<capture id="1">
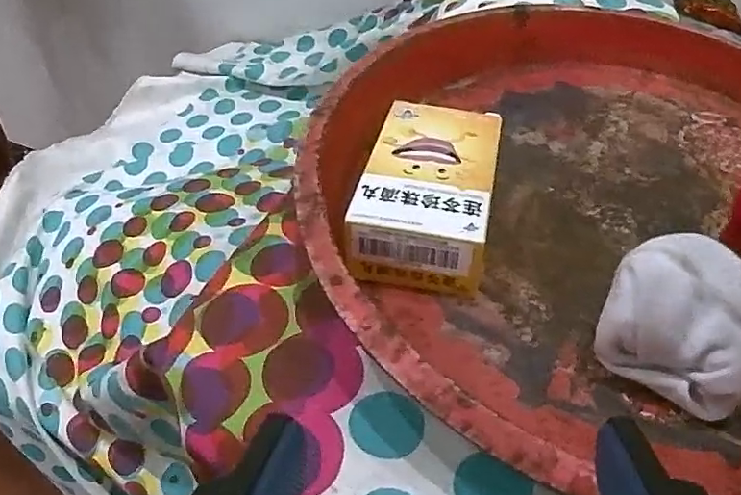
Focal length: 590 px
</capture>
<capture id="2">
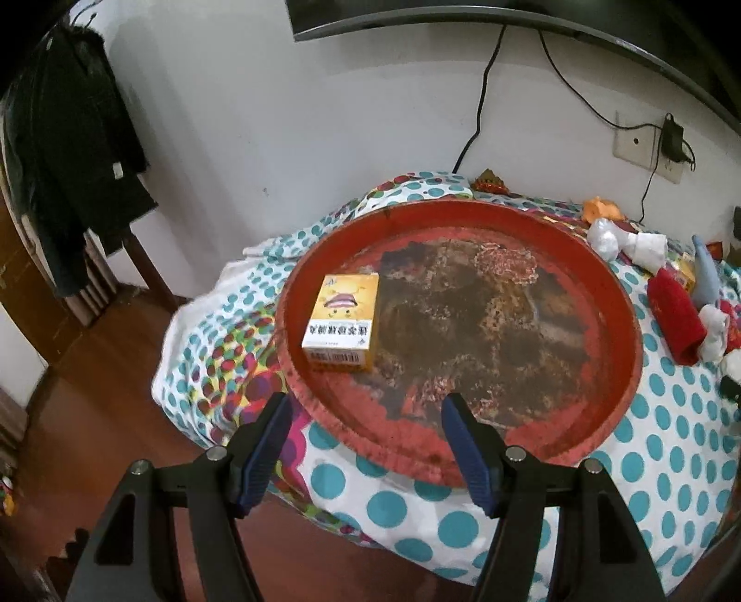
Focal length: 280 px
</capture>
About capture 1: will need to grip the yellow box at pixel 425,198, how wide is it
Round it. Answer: ~5 centimetres
